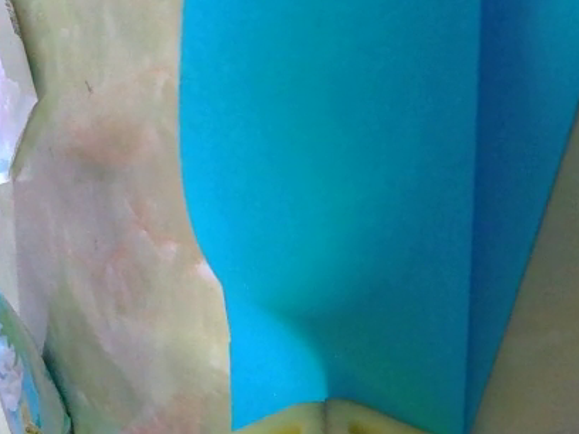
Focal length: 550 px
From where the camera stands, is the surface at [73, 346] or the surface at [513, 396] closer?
The surface at [513, 396] is nearer.

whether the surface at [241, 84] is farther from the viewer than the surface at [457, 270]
Yes.

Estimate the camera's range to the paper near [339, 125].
The camera is 0.075 metres from the paper near [339, 125].

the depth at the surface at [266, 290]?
The camera is 0.097 metres from the surface at [266, 290].

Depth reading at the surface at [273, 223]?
Estimated at 0.091 metres.

